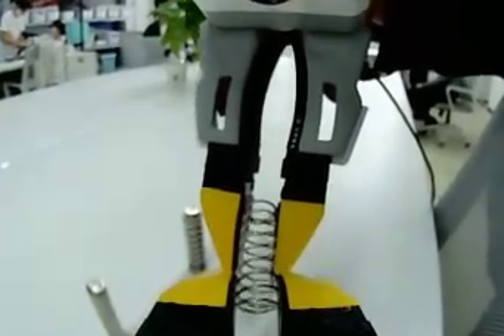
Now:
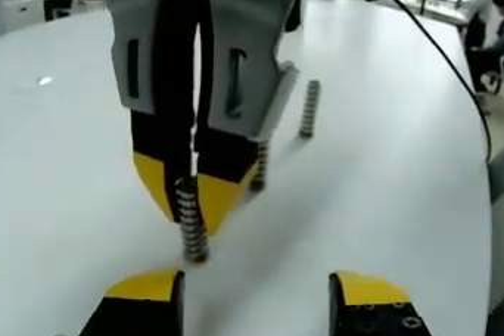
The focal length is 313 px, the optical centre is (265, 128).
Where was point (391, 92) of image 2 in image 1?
hidden
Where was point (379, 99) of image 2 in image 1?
hidden
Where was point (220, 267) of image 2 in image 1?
out of view
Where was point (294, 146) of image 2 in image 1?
hidden
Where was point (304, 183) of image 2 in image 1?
hidden
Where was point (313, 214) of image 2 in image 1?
hidden
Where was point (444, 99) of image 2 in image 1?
[385, 150]
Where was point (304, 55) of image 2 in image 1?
hidden
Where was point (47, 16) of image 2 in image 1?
out of view
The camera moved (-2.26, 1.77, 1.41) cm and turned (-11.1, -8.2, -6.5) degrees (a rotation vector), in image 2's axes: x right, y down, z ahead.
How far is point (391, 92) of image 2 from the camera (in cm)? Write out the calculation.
Match in image 1: hidden, so can't triangulate
Depth ≈ 44.7 cm
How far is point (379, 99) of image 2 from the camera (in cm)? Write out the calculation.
Match in image 1: hidden, so can't triangulate
Depth ≈ 41.7 cm
